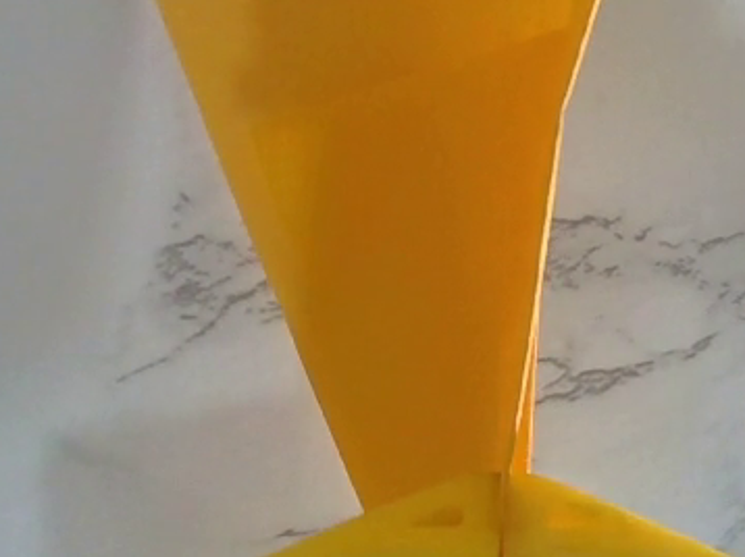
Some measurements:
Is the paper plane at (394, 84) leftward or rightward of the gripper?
left
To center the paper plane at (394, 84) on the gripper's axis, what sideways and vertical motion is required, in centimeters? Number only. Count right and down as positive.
(-1.5, -4.1)
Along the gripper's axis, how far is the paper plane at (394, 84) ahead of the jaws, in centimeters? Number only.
3.5
